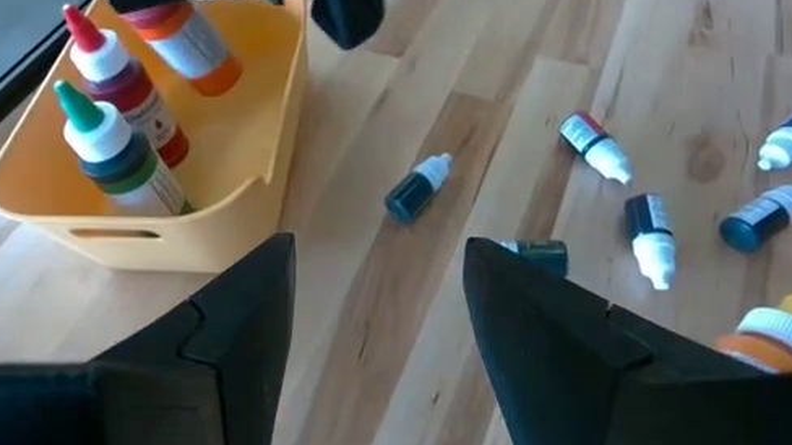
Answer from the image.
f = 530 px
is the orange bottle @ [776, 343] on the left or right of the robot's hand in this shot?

right

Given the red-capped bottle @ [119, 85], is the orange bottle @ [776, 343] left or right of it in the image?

right

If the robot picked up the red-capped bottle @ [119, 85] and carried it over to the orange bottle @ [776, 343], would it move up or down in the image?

down

